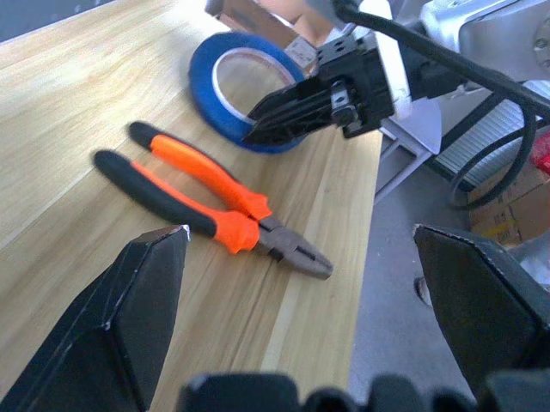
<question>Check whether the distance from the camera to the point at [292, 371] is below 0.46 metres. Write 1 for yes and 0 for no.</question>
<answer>1</answer>
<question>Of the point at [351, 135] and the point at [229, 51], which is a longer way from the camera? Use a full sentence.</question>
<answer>Comparing how far the point at [351, 135] and the point at [229, 51] are from the camera, the farther is the point at [229, 51].</answer>
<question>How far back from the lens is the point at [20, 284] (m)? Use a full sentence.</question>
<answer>From the viewpoint of this photo, the point at [20, 284] is 0.153 metres away.</answer>
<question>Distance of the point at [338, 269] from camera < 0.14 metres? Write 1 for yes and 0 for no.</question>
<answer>0</answer>
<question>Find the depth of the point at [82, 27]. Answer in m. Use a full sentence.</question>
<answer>Measured from the camera, the point at [82, 27] is 0.262 metres away.</answer>
